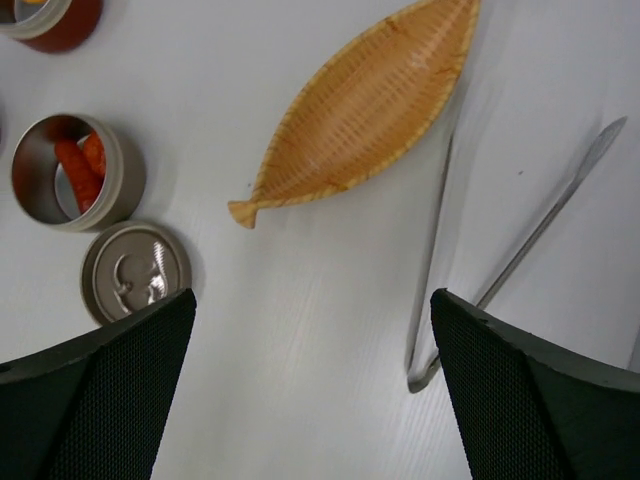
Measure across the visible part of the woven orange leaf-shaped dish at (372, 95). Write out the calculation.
Real size ≈ 10.5 cm
Edge pixels: (318, 70), (401, 154)
Size in the image = √((401 - 318)² + (154 - 70)²) = 118 px
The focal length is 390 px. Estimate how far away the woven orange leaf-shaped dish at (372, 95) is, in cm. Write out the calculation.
Depth = focal length × real size / size in the image = 390 × 10.5 / 118 = 34.7 cm
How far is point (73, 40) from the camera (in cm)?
41.8
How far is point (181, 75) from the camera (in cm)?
40.2
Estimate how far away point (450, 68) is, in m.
0.320
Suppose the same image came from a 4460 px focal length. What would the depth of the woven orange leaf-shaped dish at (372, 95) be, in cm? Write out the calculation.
Depth = focal length × real size / size in the image = 4460 × 10.5 / 118 = 396.9 cm
